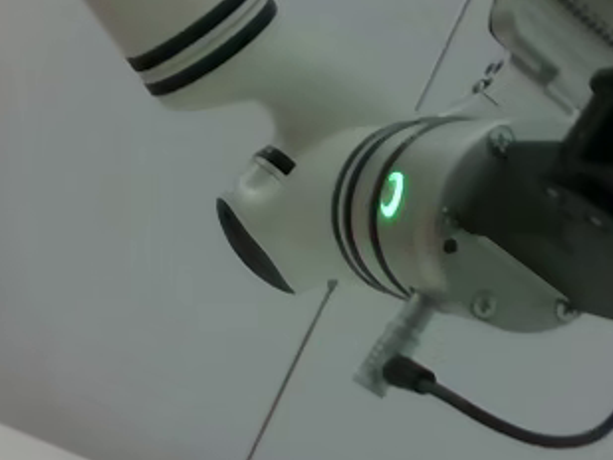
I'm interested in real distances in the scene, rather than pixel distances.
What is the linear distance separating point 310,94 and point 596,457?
426mm

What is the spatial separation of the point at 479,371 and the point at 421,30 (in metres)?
0.216

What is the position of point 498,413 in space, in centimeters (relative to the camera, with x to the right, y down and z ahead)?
(12.3, 11.7, 76.0)

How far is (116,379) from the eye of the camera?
752mm

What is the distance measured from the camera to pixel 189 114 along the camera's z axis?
733 millimetres

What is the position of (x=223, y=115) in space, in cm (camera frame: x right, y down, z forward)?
(-5.0, -6.9, 73.3)

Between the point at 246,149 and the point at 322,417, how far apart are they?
176 mm

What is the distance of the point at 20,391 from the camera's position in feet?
2.466

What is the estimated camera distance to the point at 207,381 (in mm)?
753

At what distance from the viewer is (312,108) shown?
0.437 metres

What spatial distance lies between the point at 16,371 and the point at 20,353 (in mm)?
12

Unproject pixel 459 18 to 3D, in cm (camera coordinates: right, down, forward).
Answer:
(9.1, -12.5, 71.8)

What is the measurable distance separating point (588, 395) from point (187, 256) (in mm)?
269

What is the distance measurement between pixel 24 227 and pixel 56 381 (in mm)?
98

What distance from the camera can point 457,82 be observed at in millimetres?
721

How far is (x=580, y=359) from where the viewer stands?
756mm

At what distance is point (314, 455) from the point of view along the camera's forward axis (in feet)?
2.493

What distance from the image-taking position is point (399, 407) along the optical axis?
29.84 inches
